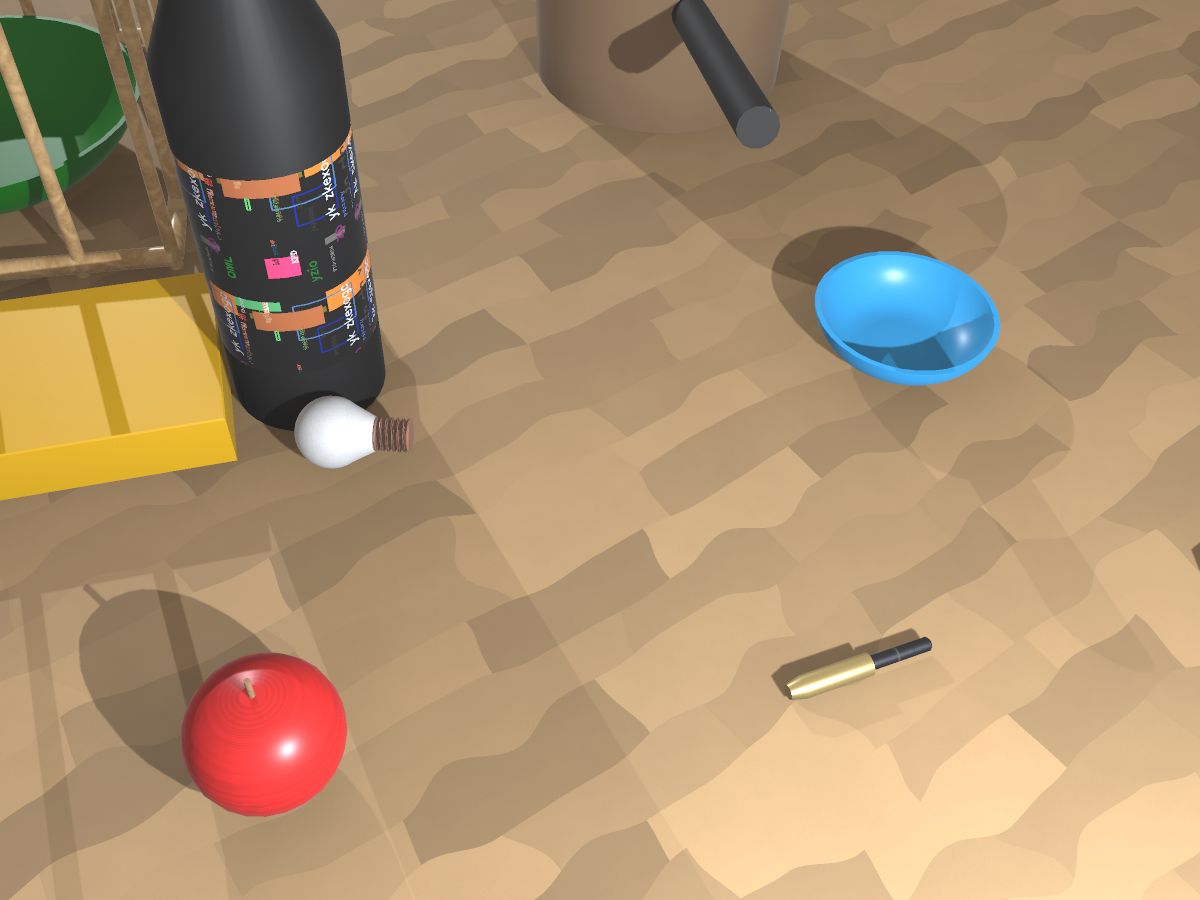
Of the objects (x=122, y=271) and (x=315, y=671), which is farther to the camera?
(x=122, y=271)

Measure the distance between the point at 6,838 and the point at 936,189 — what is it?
0.608 metres

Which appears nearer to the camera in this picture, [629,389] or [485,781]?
[485,781]

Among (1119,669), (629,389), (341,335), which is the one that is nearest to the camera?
(1119,669)

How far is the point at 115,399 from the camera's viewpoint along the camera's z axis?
1.872 feet

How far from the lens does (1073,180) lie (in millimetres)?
763

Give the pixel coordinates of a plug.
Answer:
[851,670]

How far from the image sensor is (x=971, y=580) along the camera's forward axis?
55.5cm

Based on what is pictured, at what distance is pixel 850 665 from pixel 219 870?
0.263 metres

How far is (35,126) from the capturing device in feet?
1.974

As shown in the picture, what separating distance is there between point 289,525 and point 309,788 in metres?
0.151

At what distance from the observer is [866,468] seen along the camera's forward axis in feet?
1.961

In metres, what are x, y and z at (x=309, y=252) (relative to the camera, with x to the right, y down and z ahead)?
(-0.126, -0.085, 0.524)

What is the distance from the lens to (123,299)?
0.617m

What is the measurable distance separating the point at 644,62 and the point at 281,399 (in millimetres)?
322

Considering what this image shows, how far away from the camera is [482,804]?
1.558ft

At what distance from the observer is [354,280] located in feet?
1.824

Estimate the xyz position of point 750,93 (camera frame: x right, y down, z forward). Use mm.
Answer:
(74, -175, 594)
